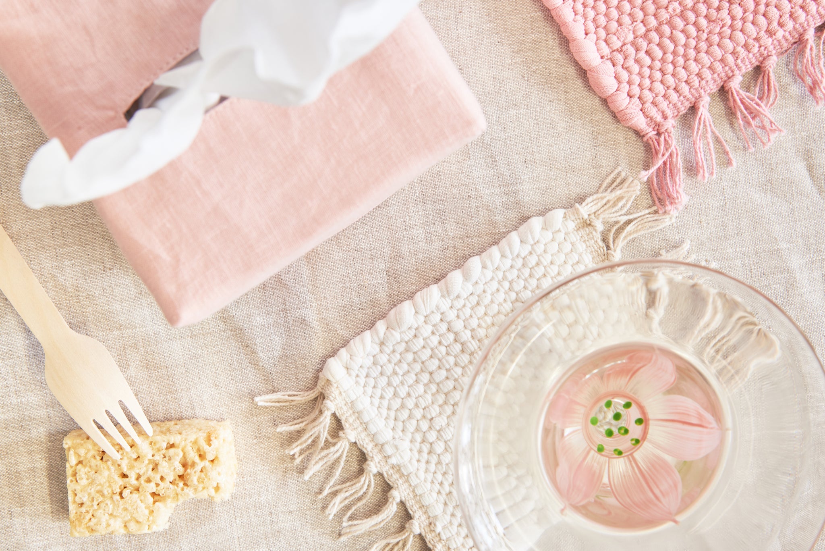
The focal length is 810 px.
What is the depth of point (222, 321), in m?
0.31
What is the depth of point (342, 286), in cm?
30.7
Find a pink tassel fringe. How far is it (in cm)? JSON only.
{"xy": [665, 172], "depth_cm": 30.6}
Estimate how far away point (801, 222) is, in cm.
31.0
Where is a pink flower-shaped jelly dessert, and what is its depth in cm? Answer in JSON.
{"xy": [629, 436], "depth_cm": 24.9}
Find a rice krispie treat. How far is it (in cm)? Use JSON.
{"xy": [147, 475], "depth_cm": 29.4}
